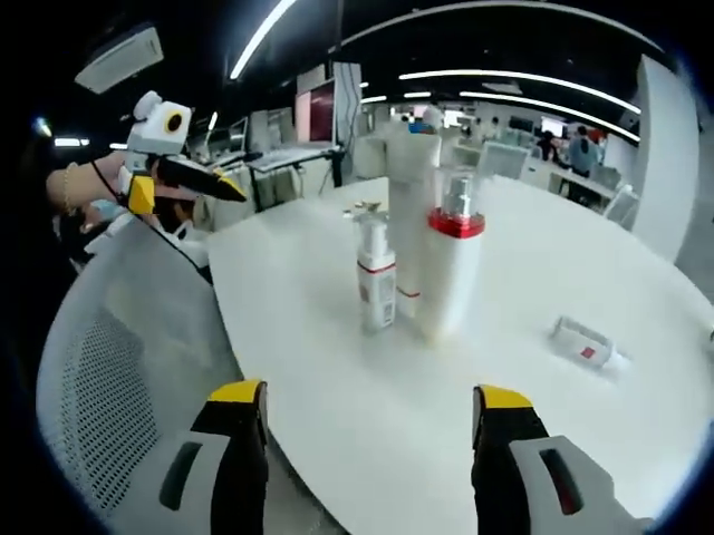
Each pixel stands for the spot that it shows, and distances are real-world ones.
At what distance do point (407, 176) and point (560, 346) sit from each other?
0.832ft

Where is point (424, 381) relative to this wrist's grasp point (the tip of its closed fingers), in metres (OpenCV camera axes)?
(0.037, 0.039, 0.069)

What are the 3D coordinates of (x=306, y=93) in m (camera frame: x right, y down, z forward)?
(-0.247, -0.709, 0.670)

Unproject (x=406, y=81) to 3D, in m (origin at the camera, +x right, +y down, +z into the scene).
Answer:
(0.811, -4.474, 3.940)

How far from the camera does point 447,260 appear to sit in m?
0.171

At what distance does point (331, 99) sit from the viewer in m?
0.577

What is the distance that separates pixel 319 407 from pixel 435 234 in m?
0.172

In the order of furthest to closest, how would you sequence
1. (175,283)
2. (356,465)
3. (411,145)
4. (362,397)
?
(175,283)
(362,397)
(411,145)
(356,465)

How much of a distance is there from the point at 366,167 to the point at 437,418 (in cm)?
415.4

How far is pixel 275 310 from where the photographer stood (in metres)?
0.280

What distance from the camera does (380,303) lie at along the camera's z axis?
218mm

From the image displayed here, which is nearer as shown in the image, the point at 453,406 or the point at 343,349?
the point at 453,406

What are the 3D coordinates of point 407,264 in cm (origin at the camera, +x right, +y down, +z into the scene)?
(3.5, -1.3, 22.1)

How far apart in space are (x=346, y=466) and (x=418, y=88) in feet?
19.598

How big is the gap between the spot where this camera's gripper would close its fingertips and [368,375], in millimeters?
86

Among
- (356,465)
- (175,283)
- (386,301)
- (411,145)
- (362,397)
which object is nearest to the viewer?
(356,465)

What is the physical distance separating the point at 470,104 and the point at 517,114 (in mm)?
1085

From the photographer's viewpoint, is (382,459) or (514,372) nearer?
(382,459)

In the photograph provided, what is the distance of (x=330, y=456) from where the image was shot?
143 mm

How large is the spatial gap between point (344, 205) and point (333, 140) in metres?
0.268

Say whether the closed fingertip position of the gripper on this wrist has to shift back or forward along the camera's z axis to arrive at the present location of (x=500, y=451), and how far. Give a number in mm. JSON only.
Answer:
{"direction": "back", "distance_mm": 76}

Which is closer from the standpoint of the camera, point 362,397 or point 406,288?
point 362,397

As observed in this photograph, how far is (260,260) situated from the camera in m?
0.383

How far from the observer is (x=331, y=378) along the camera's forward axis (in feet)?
0.668

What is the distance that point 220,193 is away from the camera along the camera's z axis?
24.5cm

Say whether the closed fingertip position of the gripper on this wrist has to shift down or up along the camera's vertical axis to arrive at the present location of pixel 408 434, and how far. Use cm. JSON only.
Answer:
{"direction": "down", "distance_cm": 6.9}

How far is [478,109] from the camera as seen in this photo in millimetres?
3841
